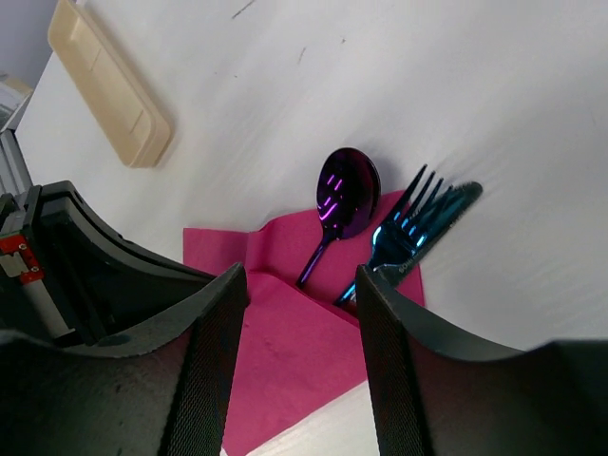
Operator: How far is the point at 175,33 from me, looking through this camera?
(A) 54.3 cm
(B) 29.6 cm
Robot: B
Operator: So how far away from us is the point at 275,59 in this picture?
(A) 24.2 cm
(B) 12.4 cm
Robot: A
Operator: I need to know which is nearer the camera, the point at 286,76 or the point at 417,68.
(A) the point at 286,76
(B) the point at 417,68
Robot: B
